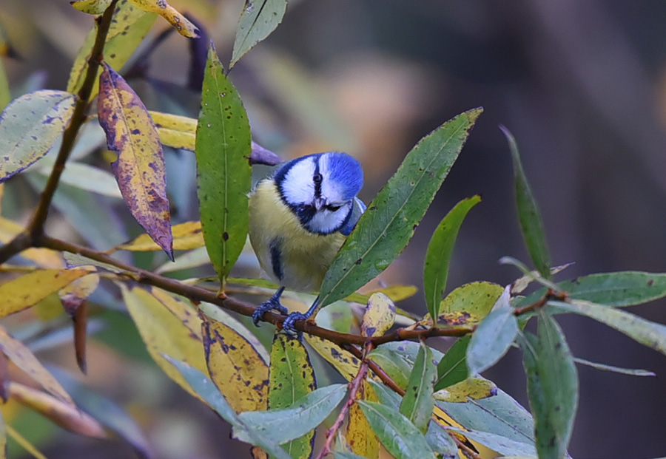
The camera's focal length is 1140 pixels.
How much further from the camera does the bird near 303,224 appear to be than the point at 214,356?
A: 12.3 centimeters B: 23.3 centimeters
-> A
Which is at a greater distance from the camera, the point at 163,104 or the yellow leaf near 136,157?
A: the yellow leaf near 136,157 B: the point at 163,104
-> B
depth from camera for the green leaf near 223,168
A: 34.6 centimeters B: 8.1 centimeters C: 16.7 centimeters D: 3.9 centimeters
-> A
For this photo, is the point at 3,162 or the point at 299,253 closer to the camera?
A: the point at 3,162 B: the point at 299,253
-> A
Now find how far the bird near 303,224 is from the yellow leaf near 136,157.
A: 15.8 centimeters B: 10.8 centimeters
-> A
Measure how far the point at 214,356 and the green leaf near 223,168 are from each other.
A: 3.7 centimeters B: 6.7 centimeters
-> B
